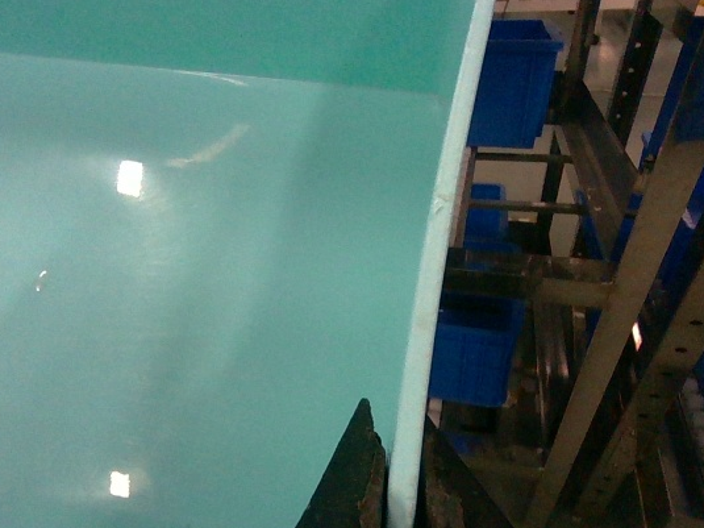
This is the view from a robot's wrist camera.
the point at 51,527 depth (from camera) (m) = 0.171
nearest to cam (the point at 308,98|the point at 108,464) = point at 108,464
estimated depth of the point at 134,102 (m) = 0.224
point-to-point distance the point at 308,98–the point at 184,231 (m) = 0.073
